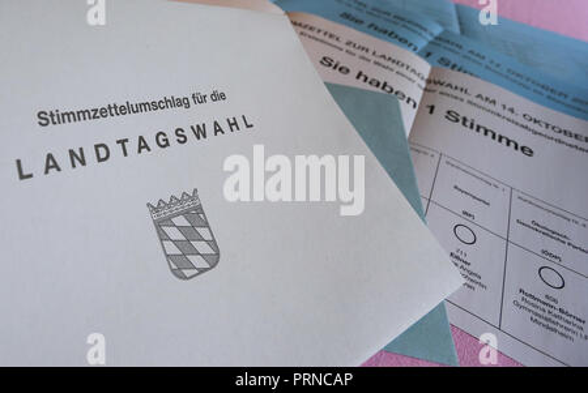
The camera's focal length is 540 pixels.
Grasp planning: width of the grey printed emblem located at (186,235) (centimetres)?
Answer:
1.9 centimetres
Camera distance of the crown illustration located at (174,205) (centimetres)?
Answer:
20.7 centimetres
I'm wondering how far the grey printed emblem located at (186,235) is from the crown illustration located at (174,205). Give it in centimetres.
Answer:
1.3 centimetres
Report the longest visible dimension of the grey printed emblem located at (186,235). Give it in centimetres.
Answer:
3.1 centimetres
